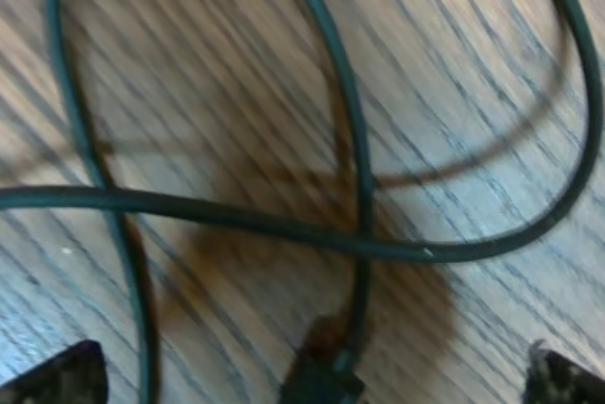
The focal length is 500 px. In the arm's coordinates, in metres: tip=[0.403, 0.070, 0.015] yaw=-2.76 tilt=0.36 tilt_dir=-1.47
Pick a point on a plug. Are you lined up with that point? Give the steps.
Plug: pixel (323, 389)
Spot straight below the gripper: (309, 332)
Offset right in the image ≈ 0.002 m
Offset up in the image ≈ -0.011 m
Image right, in the arm's axes = (cos(yaw), sin(yaw)) = (cos(-2.76), sin(-2.76)) = (-0.928, -0.372)
Image up, in the arm's axes = (-sin(yaw), cos(yaw)) = (0.372, -0.928)
Move = offset right * image right + offset up * image up = 0.002 * (-0.928, -0.372) + (-0.011) * (0.372, -0.928) = (-0.006, 0.009) m
New position = tip + move = (0.403, 0.070) + (-0.006, 0.009) = (0.397, 0.079) m
Distance to move = sqrt((-0.006)^2 + 0.009^2) = 0.011 m
Lined up (within 0.02 m)? 0.011 < 0.02, so yes
